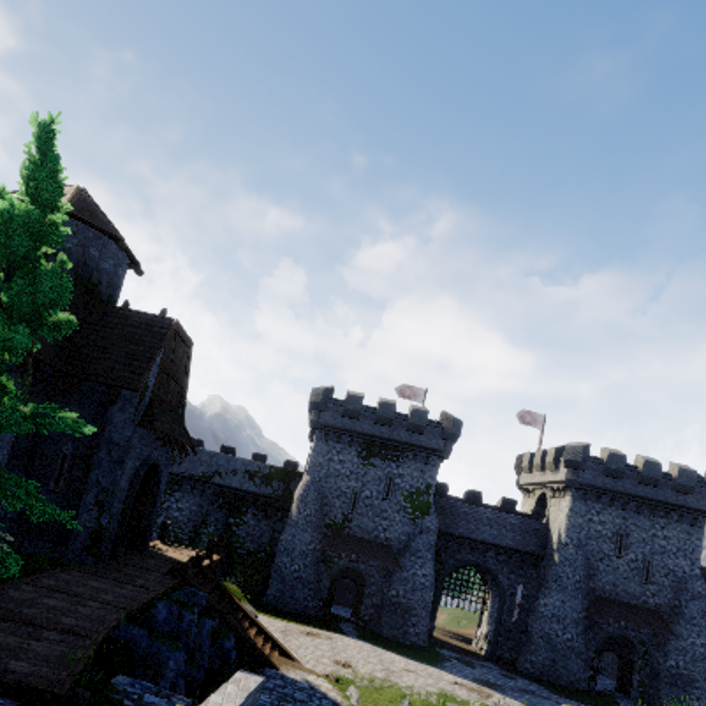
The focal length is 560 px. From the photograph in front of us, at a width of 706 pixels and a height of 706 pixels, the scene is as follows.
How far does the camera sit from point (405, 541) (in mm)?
42410

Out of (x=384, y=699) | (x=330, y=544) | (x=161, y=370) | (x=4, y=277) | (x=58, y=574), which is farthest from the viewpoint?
(x=330, y=544)

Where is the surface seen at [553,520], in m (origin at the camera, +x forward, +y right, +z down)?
(46.08, 15.59, 13.54)

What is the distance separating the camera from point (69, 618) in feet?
35.0

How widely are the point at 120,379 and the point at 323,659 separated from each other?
18952mm

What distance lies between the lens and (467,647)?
152 feet

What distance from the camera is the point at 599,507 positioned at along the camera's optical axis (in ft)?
146

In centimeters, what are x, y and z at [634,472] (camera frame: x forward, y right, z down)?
(4485, 2075, 932)

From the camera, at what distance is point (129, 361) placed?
1871 cm

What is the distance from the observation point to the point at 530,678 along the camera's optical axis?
38925 millimetres

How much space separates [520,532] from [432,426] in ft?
37.5

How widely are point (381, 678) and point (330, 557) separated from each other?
14803 millimetres

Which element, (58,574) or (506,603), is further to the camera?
(506,603)

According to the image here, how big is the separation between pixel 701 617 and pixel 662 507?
7.92 metres

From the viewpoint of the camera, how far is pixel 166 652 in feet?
37.2

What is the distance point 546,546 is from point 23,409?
44.8 metres

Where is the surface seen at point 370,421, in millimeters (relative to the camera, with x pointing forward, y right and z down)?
(44128, 1152, 5570)

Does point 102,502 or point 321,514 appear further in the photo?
point 321,514

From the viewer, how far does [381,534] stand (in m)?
42.4

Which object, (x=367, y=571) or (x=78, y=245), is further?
(x=367, y=571)

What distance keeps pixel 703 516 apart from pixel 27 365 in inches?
1868

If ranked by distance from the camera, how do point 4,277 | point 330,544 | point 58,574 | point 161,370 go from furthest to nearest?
point 330,544 > point 161,370 > point 58,574 > point 4,277

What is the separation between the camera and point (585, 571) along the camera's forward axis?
42750 millimetres
